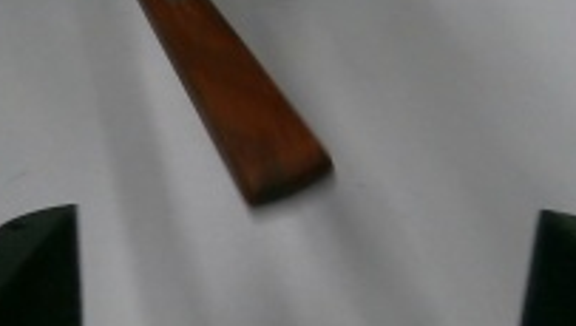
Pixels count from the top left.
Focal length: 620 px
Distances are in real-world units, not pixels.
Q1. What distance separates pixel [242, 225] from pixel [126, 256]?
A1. Approximately 3cm.

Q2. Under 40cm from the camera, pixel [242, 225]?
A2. Yes.

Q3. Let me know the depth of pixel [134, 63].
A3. Approximately 21cm.

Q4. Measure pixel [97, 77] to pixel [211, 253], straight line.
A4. Approximately 8cm.

